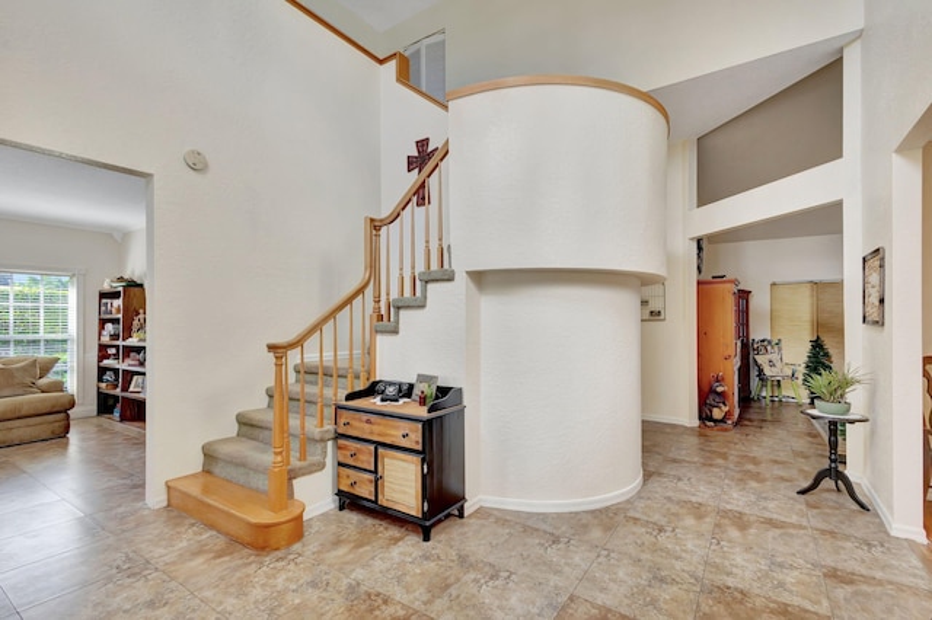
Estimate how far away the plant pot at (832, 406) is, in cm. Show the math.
Endpoints: (814, 405), (850, 409)
Physical size ≈ 26.2 cm
Size in pixels = √((850 − 814)² + (409 − 405)²) = 36 px
Focal length ≈ 440 px
Distance = focal length × physical size ÷ size in pixels = 440 × 26.2 ÷ 36 = 320.2 cm
